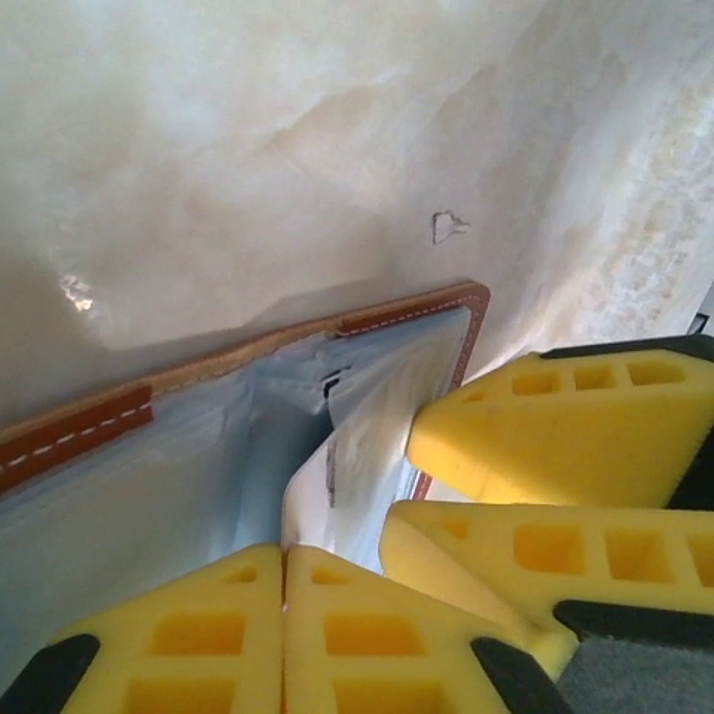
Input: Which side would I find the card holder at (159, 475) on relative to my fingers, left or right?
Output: left
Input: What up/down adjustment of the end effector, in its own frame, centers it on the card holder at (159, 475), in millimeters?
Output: 18 up
